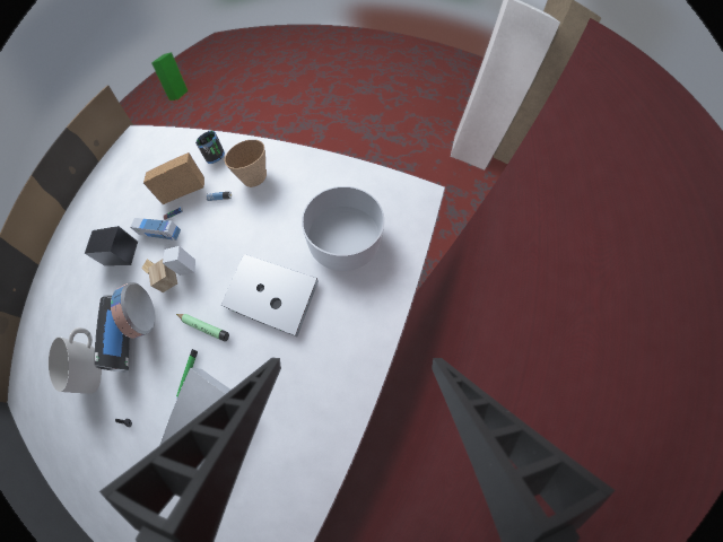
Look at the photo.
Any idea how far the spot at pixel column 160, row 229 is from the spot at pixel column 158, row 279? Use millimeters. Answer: 98 mm
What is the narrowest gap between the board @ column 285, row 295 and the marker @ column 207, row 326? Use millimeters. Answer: 31 mm
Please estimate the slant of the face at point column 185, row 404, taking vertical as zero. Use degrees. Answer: 90°
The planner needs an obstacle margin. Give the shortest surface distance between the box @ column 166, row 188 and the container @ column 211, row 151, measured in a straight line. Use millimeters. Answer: 38 mm
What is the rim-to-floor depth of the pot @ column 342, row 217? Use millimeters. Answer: 50 mm
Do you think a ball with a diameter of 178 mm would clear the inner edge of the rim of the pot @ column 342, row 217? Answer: nope
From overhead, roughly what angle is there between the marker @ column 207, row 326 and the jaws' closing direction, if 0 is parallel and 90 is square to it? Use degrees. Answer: 15°
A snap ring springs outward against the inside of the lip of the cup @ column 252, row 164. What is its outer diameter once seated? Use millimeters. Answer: 71 mm
